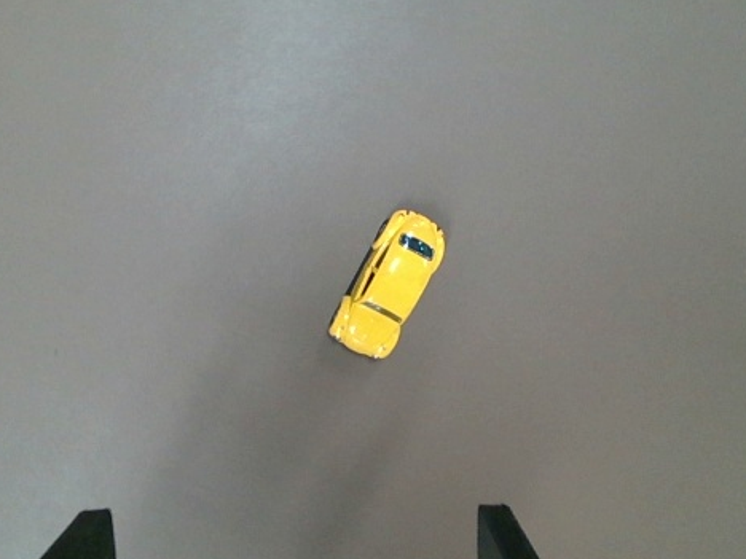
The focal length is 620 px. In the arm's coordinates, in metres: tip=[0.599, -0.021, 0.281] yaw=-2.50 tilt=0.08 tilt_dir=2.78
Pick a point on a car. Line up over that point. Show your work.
Car: pixel (388, 284)
Spot straight below the gripper: (301, 301)
Offset right in the picture ≈ 0.059 m
Offset up in the picture ≈ 0.017 m
Picture right, in the arm's axes = (cos(yaw), sin(yaw)) = (cos(-2.50), sin(-2.50)) = (-0.801, -0.598)
Picture up, in the arm's axes = (-sin(yaw), cos(yaw)) = (0.598, -0.801)
Move = offset right × picture right + offset up × picture up = 0.059 × (-0.801, -0.598) + 0.017 × (0.598, -0.801) = (-0.037, -0.049) m
Goal = tip + move = (0.599, -0.021) + (-0.037, -0.049) = (0.562, -0.070) m
Length of the move = √((-0.037)² + (-0.049)²) = 0.061 m
Already lined up (within 0.02 m)? 0.061 ≥ 0.02, so no
